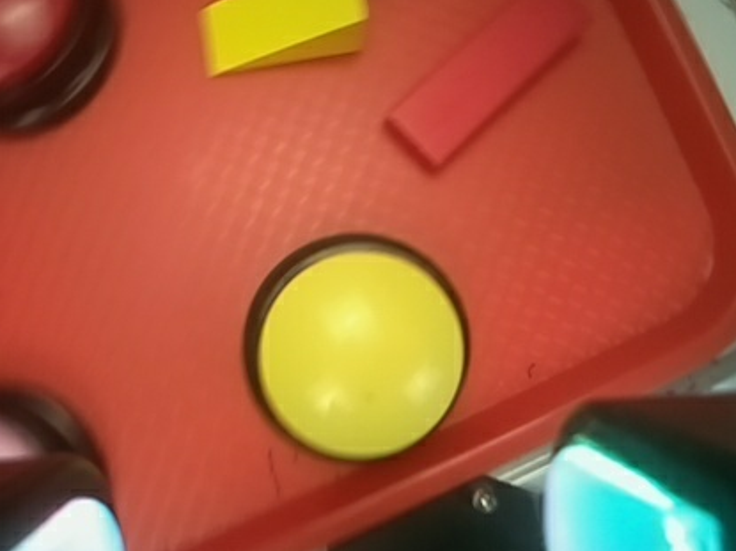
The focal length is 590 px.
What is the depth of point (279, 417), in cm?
21.4
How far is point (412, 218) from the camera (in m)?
0.24
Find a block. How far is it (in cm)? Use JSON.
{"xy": [485, 71], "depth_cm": 23.8}
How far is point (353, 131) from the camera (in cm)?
24.7
